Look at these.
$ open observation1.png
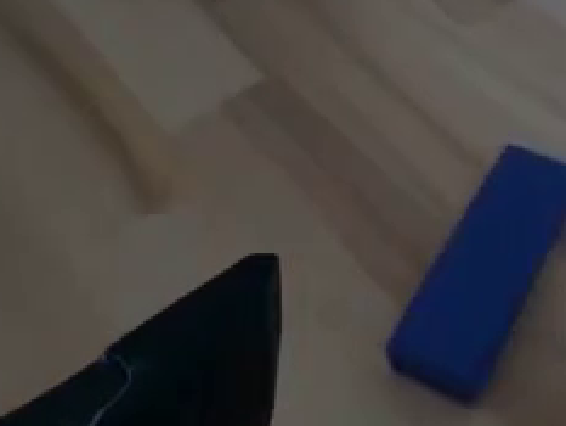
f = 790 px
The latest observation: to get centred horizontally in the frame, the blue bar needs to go left.
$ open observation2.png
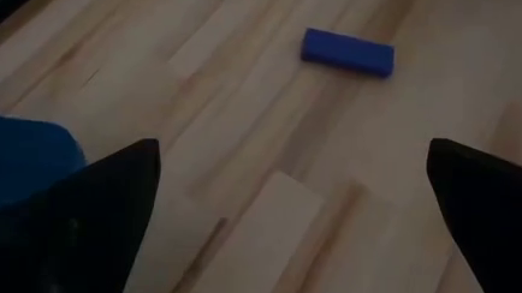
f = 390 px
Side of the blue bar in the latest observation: right.
